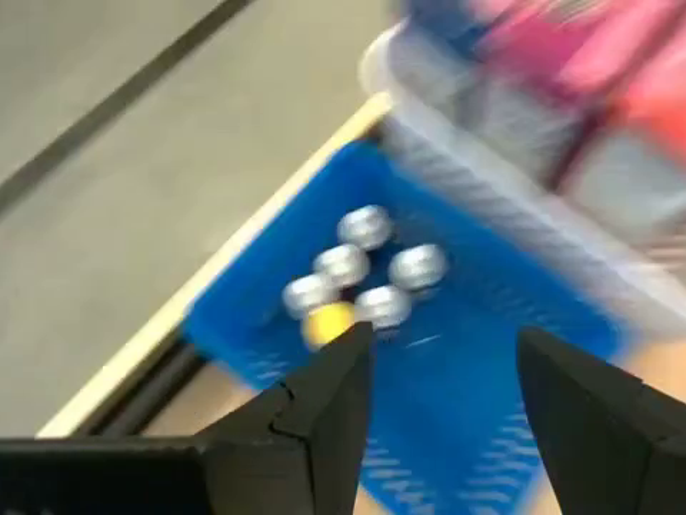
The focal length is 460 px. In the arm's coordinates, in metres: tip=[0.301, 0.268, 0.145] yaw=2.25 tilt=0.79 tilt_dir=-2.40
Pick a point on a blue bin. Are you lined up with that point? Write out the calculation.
Blue bin: pixel (452, 458)
Where the gripper would land if lowered straight down: (444, 412)
Offset right in the picture ≈ 0.002 m
Offset up in the picture ≈ -0.021 m
Picture right, in the arm's axes = (cos(yaw), sin(yaw)) = (cos(2.25), sin(2.25)) = (-0.628, 0.778)
Picture up, in the arm's axes = (-sin(yaw), cos(yaw)) = (-0.778, -0.628)
Move = offset right × picture right + offset up × picture up = 0.002 × (-0.628, 0.778) + (-0.021) × (-0.778, -0.628) = (0.015, 0.015) m
Target = tip + move = (0.301, 0.268) + (0.015, 0.015) = (0.316, 0.283) m
Length of the move = √(0.015² + 0.015²) = 0.021 m
Lined up (within 0.02 m)? 0.021 ≥ 0.02, so no
